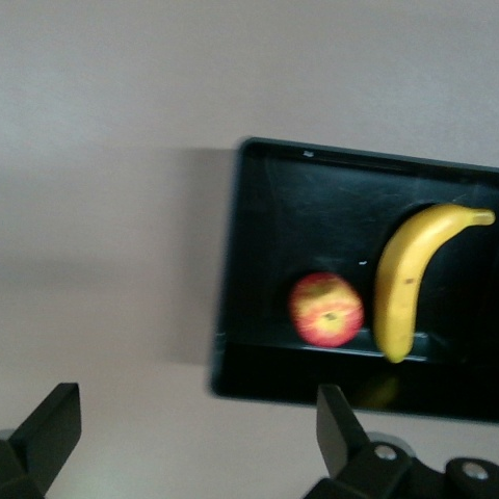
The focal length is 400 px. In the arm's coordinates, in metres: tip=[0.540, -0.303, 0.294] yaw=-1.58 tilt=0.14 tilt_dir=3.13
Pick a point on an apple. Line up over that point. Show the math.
Apple: pixel (325, 306)
Where the gripper would land: (214, 250)
Offset right in the image ≈ 0.109 m
Offset up in the image ≈ -0.042 m
Image right, in the arm's axes = (cos(yaw), sin(yaw)) = (cos(-1.58), sin(-1.58)) = (-0.009, -1.000)
Image up, in the arm's axes = (-sin(yaw), cos(yaw)) = (1.000, -0.009)
Move = offset right × image right + offset up × image up = 0.109 × (-0.009, -1.000) + (-0.042) × (1.000, -0.009) = (-0.043, -0.109) m
New position = tip + move = (0.540, -0.303) + (-0.043, -0.109) = (0.497, -0.412) m
Length of the move = √((-0.043)² + (-0.109)²) = 0.117 m
Lined up before the move (within 0.02 m)? 0.117 ≥ 0.02, so no
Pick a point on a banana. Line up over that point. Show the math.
Banana: pixel (411, 248)
Where the gripper would land: (214, 250)
Offset right in the image ≈ 0.203 m
Offset up in the image ≈ 0.007 m
Image right, in the arm's axes = (cos(yaw), sin(yaw)) = (cos(-1.58), sin(-1.58)) = (-0.009, -1.000)
Image up, in the arm's axes = (-sin(yaw), cos(yaw)) = (1.000, -0.009)
Move = offset right × image right + offset up × image up = 0.203 × (-0.009, -1.000) + 0.007 × (1.000, -0.009) = (0.005, -0.203) m
New position = tip + move = (0.540, -0.303) + (0.005, -0.203) = (0.545, -0.506) m
Length of the move = √(0.005² + (-0.203)²) = 0.203 m
Lined up before the move (within 0.02 m)? 0.203 ≥ 0.02, so no
